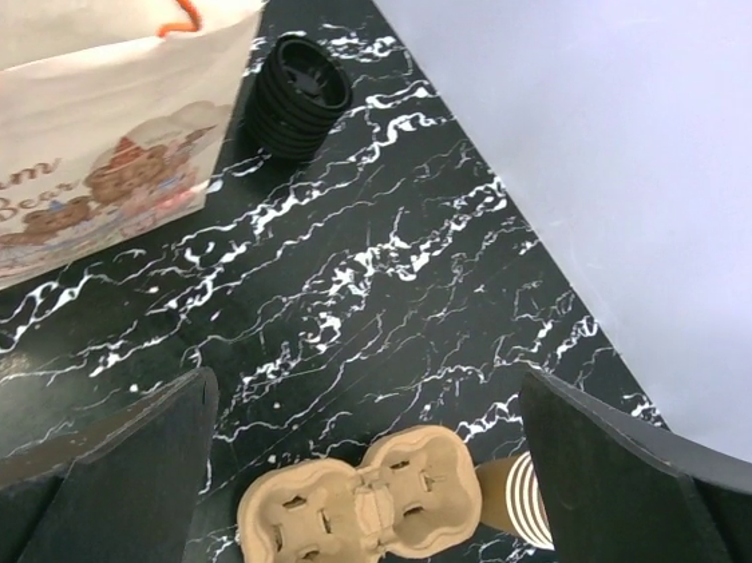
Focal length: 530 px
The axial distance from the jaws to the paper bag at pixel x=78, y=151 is 18.7 centimeters.
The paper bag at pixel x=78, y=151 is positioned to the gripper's left.
